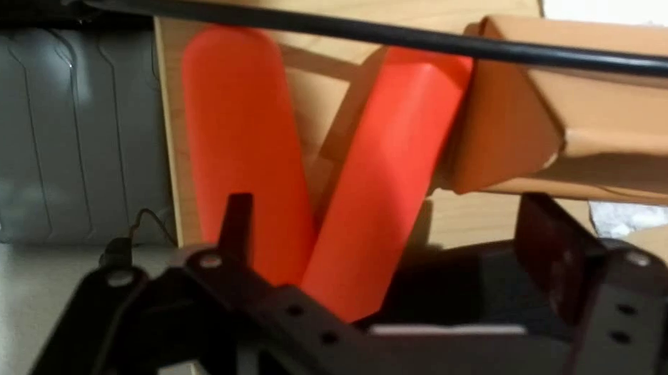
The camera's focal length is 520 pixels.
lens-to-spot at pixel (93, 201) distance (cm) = 77.2
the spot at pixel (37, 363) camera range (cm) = 8.4
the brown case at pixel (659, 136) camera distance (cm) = 14.4
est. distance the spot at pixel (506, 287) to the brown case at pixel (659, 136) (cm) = 9.7
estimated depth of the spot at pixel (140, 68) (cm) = 70.9
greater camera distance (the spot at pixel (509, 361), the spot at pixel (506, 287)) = spot at pixel (506, 287)
